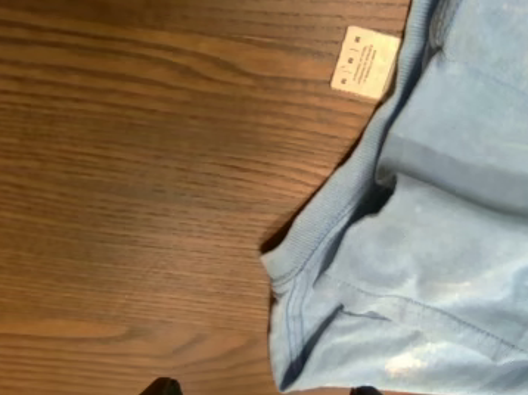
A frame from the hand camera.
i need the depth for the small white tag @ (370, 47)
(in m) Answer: approximately 0.199 m
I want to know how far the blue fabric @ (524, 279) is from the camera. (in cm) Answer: approximately 26.3 cm
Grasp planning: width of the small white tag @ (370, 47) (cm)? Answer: approximately 2.4 cm
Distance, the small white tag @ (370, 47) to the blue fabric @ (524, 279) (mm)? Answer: approximately 156 mm
